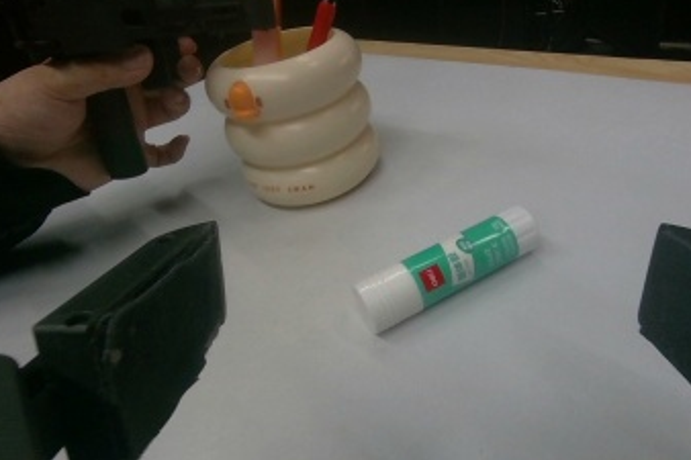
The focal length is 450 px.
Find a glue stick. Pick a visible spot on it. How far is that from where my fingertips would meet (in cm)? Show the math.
Where the fingertips would meet: at (420, 242), depth ≈ 11.2 cm
Glue stick: at (446, 266), depth ≈ 20.9 cm
Forward = object depth - fingertip depth = 20.9 - 11.2 = 9.7 cm
Right of the fingertips ≈ 2.0 cm
Down from the fingertips ≈ 1.7 cm
Total distance = sqrt(forward^2 + right^2 + down^2) = sqrt(9.7^2 + 2.0^2 + 1.7^2) = 10.0 cm
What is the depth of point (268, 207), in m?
0.321
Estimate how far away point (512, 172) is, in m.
0.297
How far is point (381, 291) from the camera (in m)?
0.202
